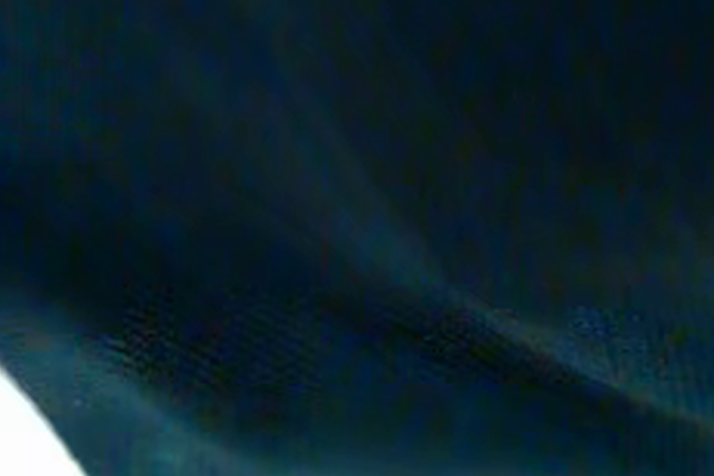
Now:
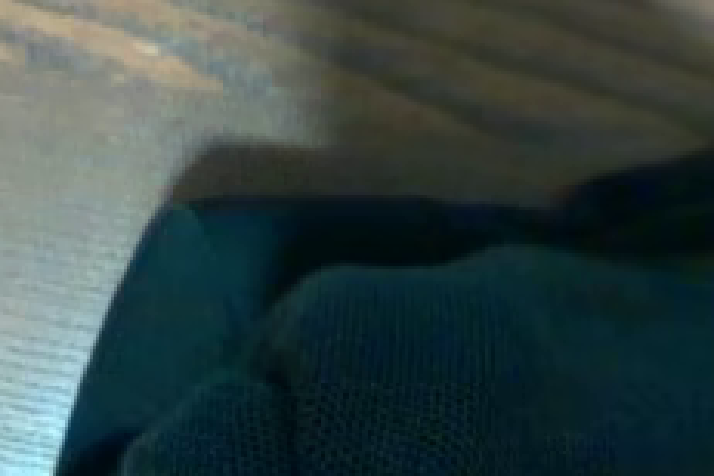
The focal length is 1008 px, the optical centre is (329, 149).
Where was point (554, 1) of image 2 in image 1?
out of view
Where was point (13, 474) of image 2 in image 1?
out of view
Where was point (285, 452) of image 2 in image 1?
on the gripper
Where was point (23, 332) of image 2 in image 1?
out of view
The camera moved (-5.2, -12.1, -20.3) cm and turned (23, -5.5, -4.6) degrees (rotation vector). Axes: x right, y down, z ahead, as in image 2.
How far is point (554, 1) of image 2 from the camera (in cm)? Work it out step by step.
In image 1: out of view, so can't triangulate
Estimated depth ≈ 29.9 cm
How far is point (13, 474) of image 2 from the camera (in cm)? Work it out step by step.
In image 1: out of view, so can't triangulate
Estimated depth ≈ 28.8 cm
